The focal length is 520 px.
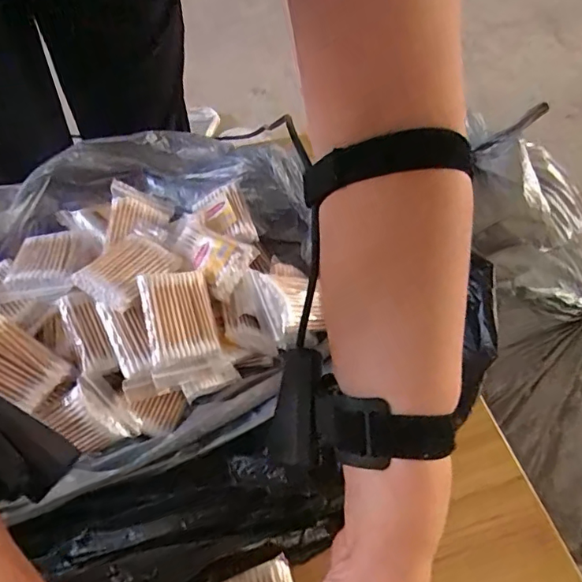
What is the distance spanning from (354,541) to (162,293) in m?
0.247

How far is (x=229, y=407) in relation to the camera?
43.8 centimetres

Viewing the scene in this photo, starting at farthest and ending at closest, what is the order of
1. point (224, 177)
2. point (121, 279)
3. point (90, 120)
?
1. point (90, 120)
2. point (224, 177)
3. point (121, 279)

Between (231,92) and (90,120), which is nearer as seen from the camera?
(90,120)

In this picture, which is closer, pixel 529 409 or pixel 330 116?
pixel 330 116

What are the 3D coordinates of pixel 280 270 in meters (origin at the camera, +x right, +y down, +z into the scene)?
(-0.010, -0.020, 0.492)

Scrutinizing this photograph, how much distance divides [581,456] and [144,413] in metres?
0.472

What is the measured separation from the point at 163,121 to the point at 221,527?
503mm

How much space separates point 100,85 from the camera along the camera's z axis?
64.4 cm

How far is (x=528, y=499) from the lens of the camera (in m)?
0.438

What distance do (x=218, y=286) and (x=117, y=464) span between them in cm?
16.2

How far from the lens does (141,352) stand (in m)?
0.410

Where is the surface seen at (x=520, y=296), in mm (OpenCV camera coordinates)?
(265, 6, 598)

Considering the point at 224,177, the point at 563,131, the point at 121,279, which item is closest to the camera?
the point at 121,279

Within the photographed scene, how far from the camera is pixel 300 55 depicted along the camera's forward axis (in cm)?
27.7

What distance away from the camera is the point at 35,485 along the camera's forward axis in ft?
0.949

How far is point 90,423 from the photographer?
1.300 ft

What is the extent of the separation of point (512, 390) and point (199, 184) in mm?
449

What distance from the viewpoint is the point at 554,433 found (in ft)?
1.957

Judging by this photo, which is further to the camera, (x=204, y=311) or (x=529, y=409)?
(x=529, y=409)

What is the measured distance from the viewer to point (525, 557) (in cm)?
41.5

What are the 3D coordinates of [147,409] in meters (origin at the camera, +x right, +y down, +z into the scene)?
(-0.117, 0.097, 0.423)

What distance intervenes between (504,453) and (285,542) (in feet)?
0.719
